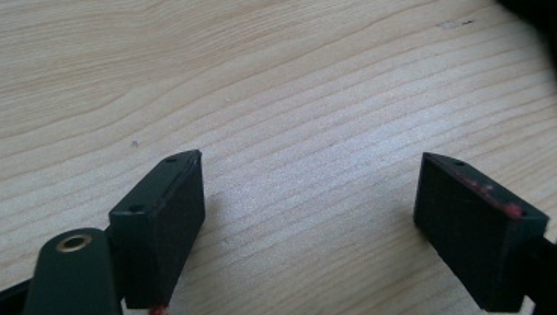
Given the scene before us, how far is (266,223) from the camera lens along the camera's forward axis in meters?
0.11

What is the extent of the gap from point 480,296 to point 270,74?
10.6 centimetres

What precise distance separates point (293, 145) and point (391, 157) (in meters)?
0.04

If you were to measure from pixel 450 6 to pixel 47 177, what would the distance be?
0.19 metres

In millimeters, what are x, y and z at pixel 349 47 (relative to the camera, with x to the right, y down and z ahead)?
(32, -49, 146)

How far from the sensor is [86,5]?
0.16 meters

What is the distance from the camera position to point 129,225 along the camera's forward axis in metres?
0.06

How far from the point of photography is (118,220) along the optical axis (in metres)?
0.06

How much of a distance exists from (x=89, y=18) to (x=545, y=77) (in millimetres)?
207

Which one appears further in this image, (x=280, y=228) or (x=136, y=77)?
(x=136, y=77)

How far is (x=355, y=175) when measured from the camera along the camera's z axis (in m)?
0.12

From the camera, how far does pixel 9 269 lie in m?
0.10

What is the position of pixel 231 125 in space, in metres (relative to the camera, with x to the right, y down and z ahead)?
(-0.018, -0.012, 0.127)

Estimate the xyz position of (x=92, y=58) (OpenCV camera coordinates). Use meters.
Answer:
(-0.081, -0.044, 0.143)

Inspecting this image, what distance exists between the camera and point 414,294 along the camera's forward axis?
0.10m

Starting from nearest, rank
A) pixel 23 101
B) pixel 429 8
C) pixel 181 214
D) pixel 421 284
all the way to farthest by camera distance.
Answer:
1. pixel 181 214
2. pixel 421 284
3. pixel 23 101
4. pixel 429 8

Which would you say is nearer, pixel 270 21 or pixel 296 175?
pixel 296 175

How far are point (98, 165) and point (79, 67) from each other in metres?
0.05

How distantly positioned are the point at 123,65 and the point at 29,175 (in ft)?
0.19

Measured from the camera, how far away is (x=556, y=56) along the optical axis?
0.14 m

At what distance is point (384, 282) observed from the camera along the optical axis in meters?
0.10

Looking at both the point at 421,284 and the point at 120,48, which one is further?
the point at 120,48

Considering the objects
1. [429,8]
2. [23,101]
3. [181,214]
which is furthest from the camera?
[429,8]
